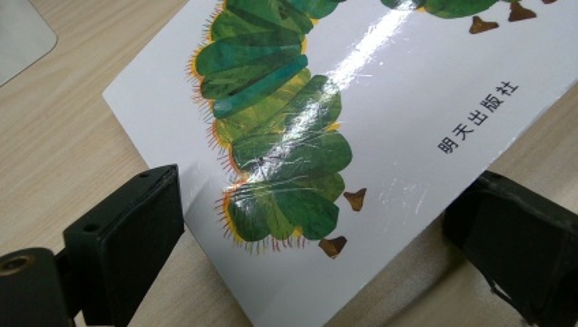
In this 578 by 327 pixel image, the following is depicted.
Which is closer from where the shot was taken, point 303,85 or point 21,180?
point 303,85

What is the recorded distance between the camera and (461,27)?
0.280 ft

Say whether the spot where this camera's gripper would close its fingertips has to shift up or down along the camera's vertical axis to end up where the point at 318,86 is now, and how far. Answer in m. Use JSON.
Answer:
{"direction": "up", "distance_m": 0.033}

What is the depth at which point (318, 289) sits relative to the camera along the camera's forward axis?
83mm

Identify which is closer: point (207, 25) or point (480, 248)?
point (480, 248)

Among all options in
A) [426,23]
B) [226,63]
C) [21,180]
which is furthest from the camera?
[21,180]

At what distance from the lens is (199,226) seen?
0.09m

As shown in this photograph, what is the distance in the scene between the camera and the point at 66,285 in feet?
0.19

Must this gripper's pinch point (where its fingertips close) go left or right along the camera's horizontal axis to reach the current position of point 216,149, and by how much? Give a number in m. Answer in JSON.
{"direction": "left", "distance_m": 0.035}

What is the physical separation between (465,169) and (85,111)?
16.9cm

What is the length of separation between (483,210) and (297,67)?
7.0 cm

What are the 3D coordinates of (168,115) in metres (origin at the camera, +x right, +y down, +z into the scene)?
(-0.047, -0.019, 0.115)

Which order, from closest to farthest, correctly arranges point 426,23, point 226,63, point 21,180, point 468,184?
point 468,184 → point 426,23 → point 226,63 → point 21,180

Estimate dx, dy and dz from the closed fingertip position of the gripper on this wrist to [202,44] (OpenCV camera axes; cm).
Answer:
(-4.4, -5.6, 0.5)

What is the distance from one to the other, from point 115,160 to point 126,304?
0.09 meters

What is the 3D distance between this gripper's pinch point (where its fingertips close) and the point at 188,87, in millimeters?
61

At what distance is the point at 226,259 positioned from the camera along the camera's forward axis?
0.09 metres

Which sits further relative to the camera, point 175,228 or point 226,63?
point 226,63

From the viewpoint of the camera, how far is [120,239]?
6.3cm

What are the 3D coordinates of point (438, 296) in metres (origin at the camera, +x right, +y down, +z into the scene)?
(0.046, 0.041, 0.091)

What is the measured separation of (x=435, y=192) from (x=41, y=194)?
16.2 cm

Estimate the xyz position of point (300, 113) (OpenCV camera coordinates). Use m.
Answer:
(0.004, -0.016, 0.096)

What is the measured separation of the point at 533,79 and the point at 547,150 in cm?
4.0

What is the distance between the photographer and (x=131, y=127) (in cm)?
12.0

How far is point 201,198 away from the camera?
91 millimetres

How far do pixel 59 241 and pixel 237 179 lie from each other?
89 millimetres

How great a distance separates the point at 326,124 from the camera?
84 mm
